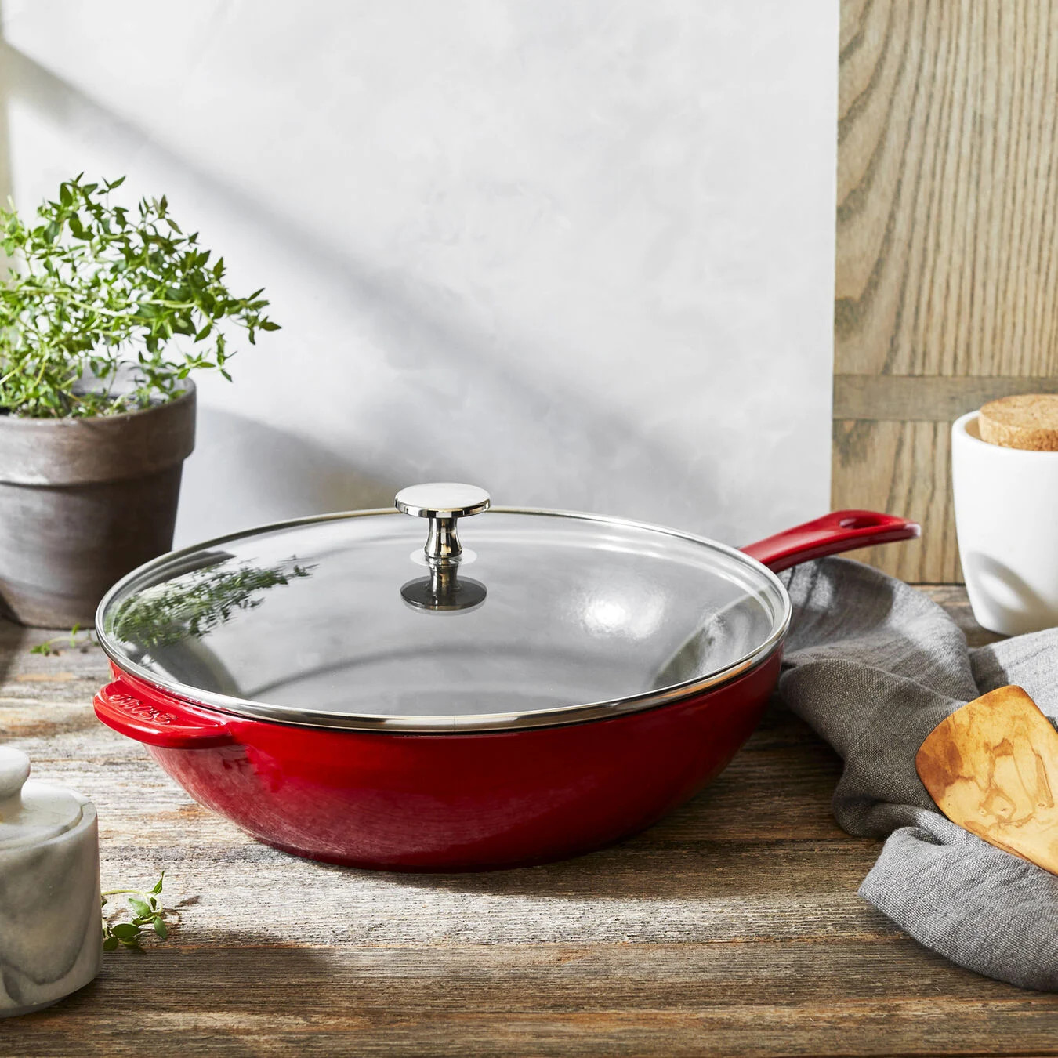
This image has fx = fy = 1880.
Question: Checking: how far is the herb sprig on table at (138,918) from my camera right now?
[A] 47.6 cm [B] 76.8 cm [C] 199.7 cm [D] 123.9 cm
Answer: [B] 76.8 cm

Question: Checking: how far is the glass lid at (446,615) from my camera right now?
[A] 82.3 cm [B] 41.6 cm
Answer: [A] 82.3 cm

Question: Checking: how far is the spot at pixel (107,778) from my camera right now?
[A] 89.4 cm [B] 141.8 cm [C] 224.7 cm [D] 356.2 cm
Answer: [A] 89.4 cm

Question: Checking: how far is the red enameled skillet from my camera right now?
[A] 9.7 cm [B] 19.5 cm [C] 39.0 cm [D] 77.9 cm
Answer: [D] 77.9 cm

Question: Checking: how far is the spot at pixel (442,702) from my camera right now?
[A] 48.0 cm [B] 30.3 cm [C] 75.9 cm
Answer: [C] 75.9 cm

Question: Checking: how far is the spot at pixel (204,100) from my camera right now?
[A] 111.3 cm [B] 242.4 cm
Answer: [A] 111.3 cm

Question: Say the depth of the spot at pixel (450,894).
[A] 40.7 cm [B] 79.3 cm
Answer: [B] 79.3 cm

